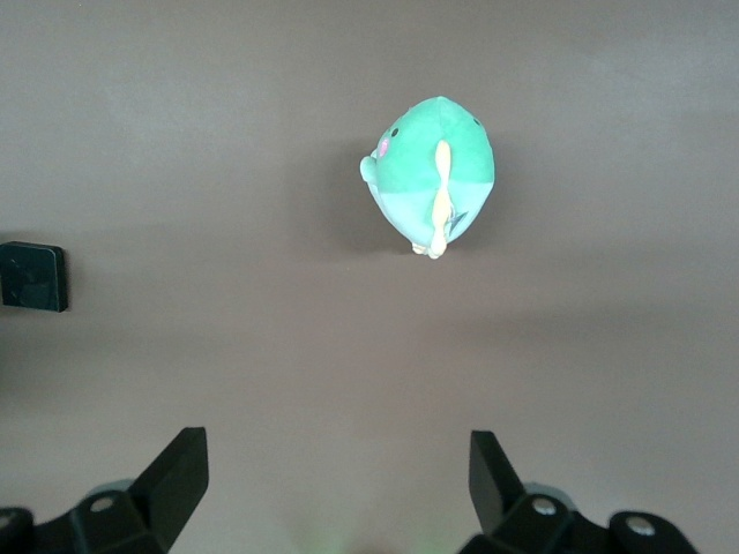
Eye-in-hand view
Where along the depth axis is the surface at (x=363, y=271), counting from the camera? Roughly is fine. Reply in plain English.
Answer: About 560 mm from the camera.
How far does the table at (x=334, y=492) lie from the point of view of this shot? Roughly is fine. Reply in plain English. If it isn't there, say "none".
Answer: Looks like 641 mm.
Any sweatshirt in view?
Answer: no
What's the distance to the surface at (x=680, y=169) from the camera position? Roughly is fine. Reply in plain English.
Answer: Depth: 521 mm.
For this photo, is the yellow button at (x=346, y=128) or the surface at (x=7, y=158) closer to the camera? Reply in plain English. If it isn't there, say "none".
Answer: none
